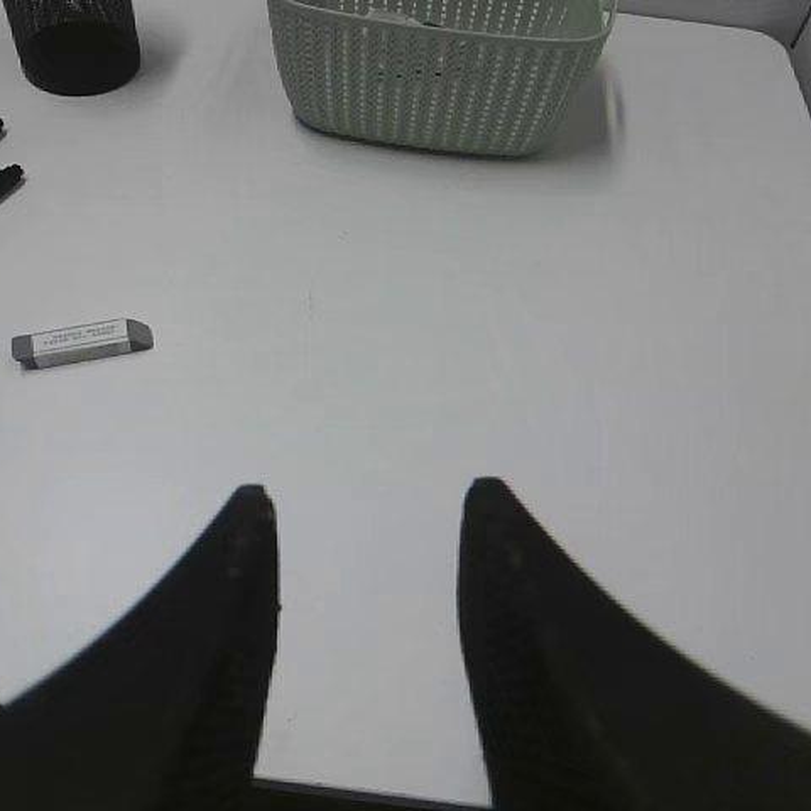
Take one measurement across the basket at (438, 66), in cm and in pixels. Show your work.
Real size ≈ 17.4 cm
Opposite edges: (281, 79), (587, 79)
Apparent size = 587 - 281 = 306 px
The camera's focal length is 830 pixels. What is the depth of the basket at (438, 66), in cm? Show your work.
Depth = focal length · real size / apparent size = 830 · 17.4 / 306 = 47.2 cm
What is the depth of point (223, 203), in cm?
46.3
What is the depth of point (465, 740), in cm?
30.3
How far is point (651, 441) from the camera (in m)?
0.386
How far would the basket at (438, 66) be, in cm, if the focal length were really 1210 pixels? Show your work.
Depth = focal length · real size / apparent size = 1210 · 17.4 / 306 = 68.8 cm
